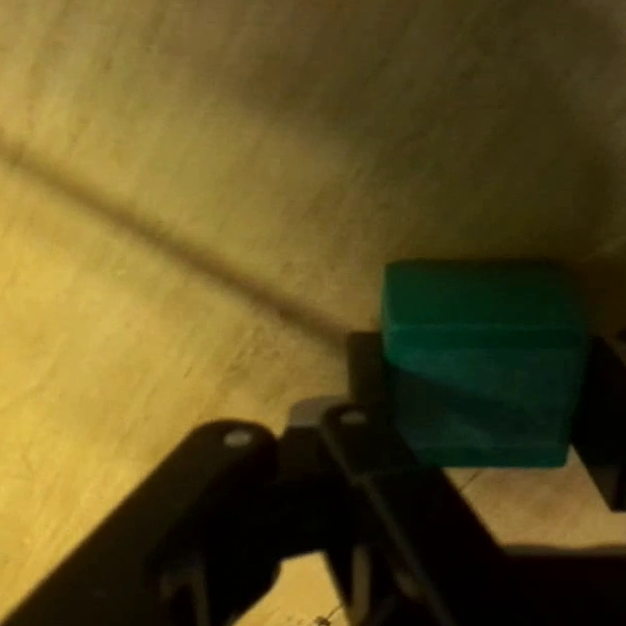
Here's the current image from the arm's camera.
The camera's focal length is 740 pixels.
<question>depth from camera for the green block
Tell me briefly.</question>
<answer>The depth of the green block is 149 mm.</answer>
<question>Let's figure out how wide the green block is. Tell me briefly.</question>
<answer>The true width of the green block is 39 mm.</answer>
